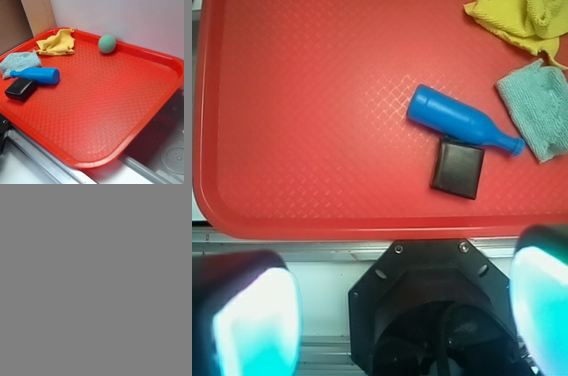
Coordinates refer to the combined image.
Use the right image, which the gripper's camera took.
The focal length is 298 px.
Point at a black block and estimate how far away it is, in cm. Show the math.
Pixel: (458, 170)
Opposite edges: (452, 193), (464, 144)
Size in the image = sqrt((464 - 452)**2 + (193 - 144)**2) = 50 px
Real size ~ 4.6 cm
Depth = focal length * real size / size in the image = 298 * 4.6 / 50 = 27.4 cm
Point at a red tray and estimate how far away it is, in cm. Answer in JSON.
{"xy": [315, 197], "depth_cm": 28.5}
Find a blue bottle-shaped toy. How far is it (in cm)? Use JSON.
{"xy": [465, 121], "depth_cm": 26.6}
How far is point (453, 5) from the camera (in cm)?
29.7
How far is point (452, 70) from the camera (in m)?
0.294
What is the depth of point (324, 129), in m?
0.288
